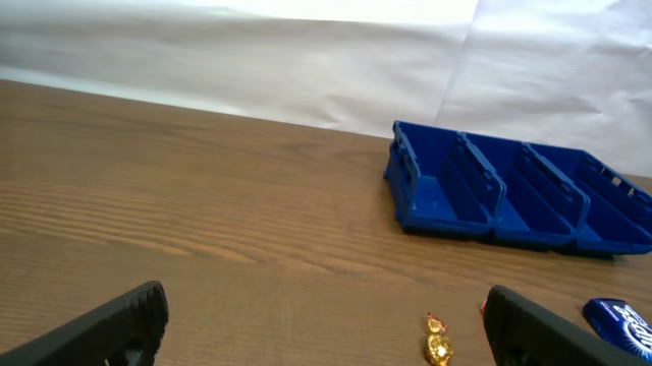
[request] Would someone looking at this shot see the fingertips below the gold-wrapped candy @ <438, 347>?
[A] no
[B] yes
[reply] A
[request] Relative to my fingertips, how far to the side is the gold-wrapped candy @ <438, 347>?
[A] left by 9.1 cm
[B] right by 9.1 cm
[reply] B
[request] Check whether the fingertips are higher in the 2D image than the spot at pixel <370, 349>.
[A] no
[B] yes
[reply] B
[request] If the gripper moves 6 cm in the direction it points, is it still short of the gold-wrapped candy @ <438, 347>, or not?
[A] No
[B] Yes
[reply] B
